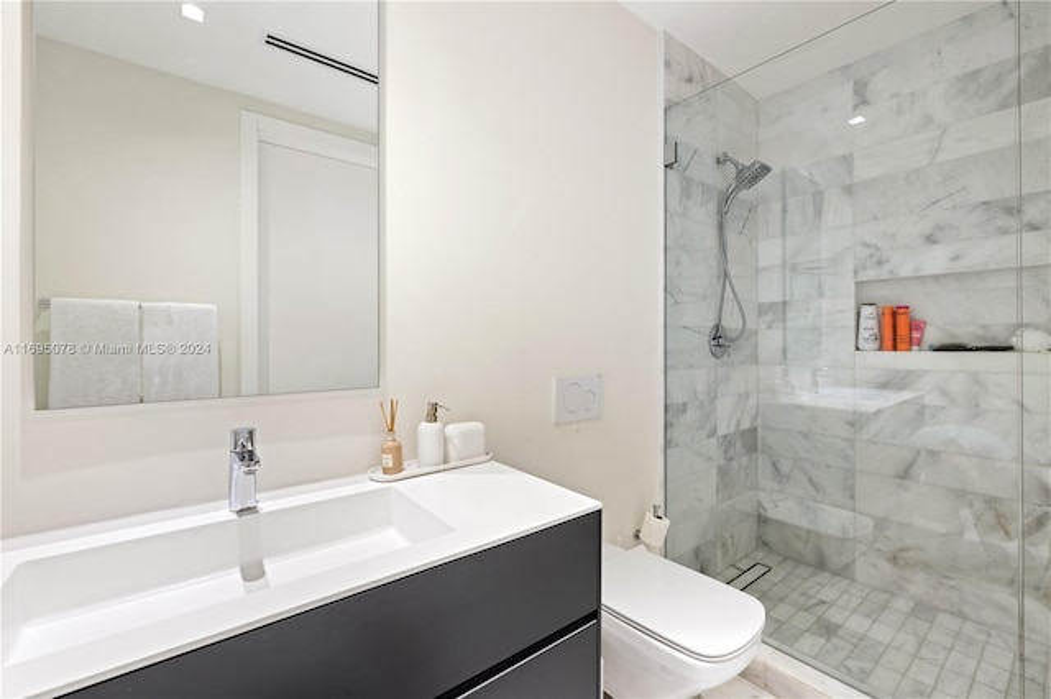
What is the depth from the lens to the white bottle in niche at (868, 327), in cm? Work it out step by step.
Edge pixels: (868, 303), (868, 351)
Real size parallel to the image plane ≈ 18.0 cm
Size in pixels = 351 - 303 = 48 px
Focal length ≈ 460 px
Depth = focal length × real size / size in pixels = 460 × 18.0 / 48 = 172.5 cm
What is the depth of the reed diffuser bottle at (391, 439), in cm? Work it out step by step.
Edge pixels: (388, 399), (392, 474)
Real size parallel to the image plane ≈ 17.6 cm
Size in pixels = √((392 - 388)² + (474 - 399)²) = 75 px
Depth = focal length × real size / size in pixels = 460 × 17.6 / 75 = 107.9 cm
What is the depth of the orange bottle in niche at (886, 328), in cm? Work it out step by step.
Edge pixels: (886, 305), (887, 351)
Real size parallel to the image plane ≈ 17.2 cm
Size in pixels = √((887 - 886)² + (351 - 305)²) = 46 px
Depth = focal length × real size / size in pixels = 460 × 17.2 / 46 = 172.0 cm
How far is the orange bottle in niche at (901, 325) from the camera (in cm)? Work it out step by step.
Edge pixels: (902, 305), (903, 351)
Real size parallel to the image plane ≈ 17.1 cm
Size in pixels = √((903 - 902)² + (351 - 305)²) = 46 px
Depth = focal length × real size / size in pixels = 460 × 17.1 / 46 = 171.0 cm
